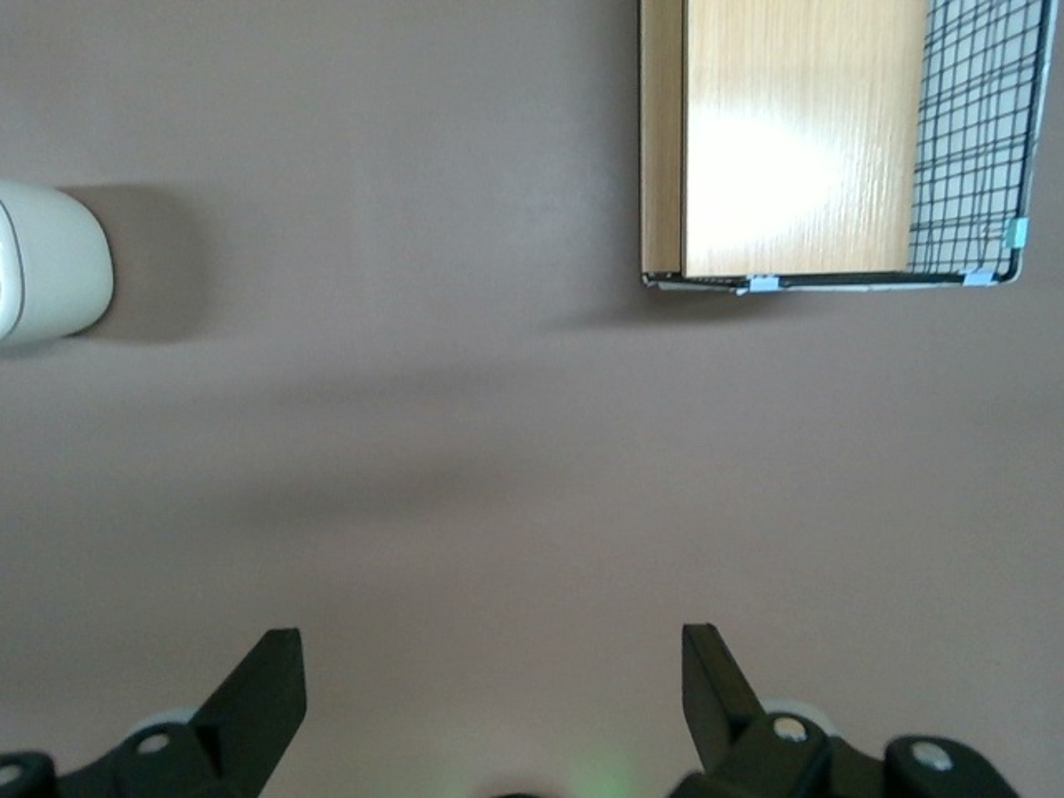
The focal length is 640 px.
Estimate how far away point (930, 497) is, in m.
0.64
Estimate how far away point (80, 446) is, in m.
0.60
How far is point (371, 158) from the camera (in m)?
0.56
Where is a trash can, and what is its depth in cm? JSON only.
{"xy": [57, 275], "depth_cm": 48.8}
